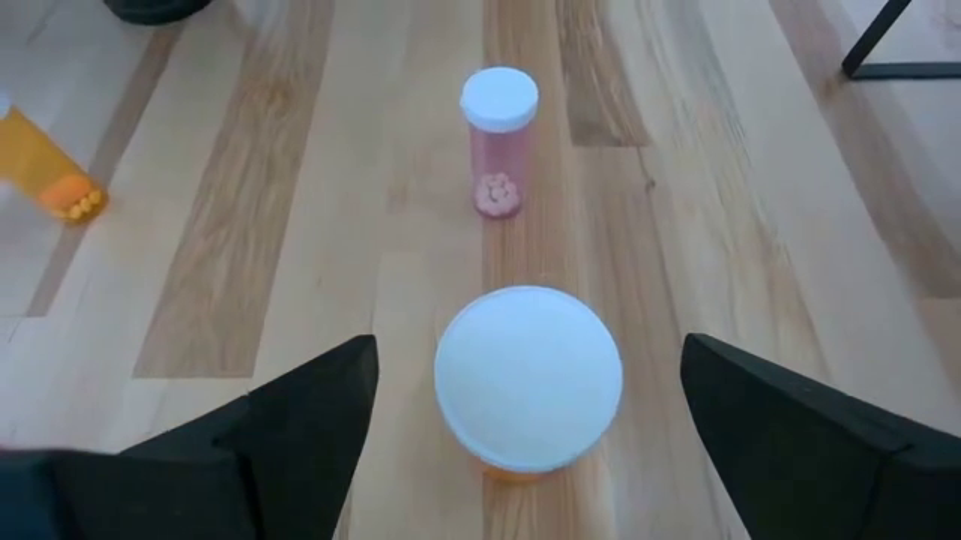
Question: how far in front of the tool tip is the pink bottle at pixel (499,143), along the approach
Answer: 8.4cm

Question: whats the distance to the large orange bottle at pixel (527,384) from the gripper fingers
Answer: 0.9cm

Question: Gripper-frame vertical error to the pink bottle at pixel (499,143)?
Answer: up 3.8cm

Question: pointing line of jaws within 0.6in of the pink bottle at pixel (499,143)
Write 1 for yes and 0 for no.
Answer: 0

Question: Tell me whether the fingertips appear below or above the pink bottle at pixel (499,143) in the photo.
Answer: below

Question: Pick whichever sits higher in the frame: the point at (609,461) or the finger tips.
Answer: the finger tips

